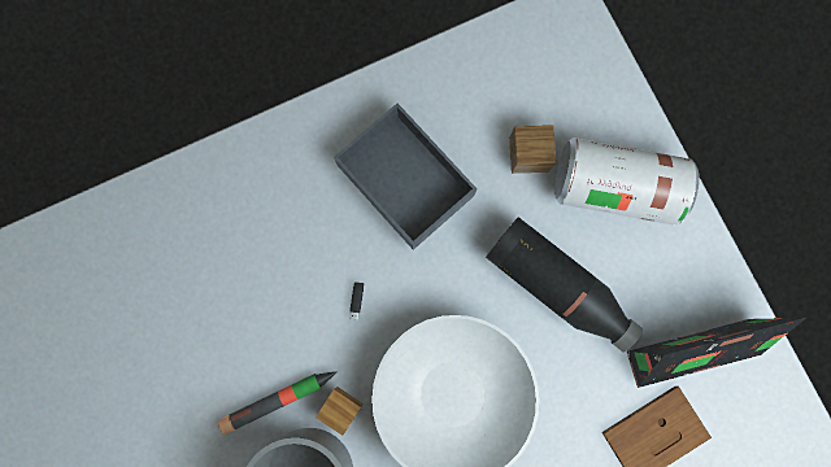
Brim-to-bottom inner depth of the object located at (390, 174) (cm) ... 3 cm
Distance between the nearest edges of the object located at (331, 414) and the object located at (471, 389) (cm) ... 2 cm
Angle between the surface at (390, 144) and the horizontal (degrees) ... 0°
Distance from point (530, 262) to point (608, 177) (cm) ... 11 cm
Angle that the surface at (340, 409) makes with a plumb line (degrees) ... 90°
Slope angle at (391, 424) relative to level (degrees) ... 60°
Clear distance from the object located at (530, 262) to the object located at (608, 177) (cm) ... 4 cm
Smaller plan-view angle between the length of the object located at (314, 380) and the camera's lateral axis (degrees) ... 25°
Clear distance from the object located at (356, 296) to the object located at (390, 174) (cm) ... 6 cm
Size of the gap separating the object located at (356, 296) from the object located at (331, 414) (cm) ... 7 cm
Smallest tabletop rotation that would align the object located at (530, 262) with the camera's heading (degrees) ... 51°
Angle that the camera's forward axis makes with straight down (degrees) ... 8°
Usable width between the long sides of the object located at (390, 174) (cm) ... 8 cm
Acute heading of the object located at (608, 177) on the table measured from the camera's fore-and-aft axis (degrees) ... 79°
